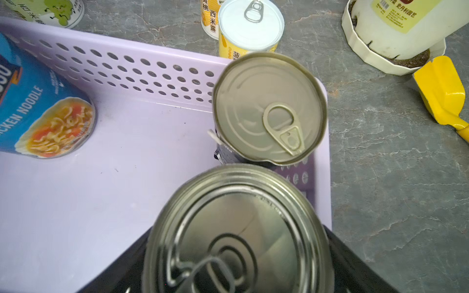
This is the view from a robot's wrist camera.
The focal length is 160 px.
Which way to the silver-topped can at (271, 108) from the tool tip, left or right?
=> right
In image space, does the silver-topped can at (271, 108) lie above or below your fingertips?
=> above
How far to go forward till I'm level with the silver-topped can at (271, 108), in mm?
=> 38 mm
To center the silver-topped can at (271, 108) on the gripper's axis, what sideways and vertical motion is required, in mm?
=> right 21 mm, up 60 mm
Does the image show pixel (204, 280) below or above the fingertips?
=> below
